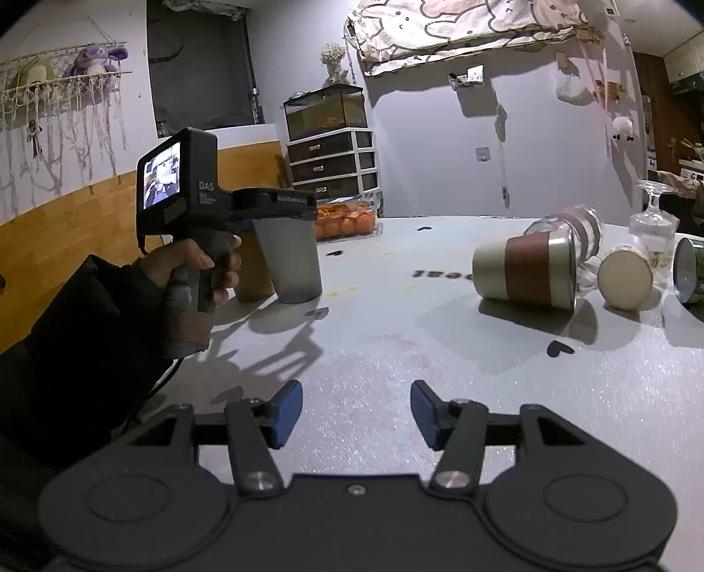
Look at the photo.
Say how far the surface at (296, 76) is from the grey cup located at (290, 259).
144.1 cm
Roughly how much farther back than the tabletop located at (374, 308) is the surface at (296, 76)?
95.3 cm
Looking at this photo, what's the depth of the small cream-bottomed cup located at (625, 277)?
24.2 cm
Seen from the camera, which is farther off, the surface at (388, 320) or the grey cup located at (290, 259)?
the grey cup located at (290, 259)
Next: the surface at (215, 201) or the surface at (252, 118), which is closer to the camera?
the surface at (215, 201)
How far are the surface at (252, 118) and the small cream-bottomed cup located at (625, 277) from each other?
176.0 cm
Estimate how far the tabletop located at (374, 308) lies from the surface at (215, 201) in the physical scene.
20.1 cm
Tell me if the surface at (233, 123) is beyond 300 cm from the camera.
no
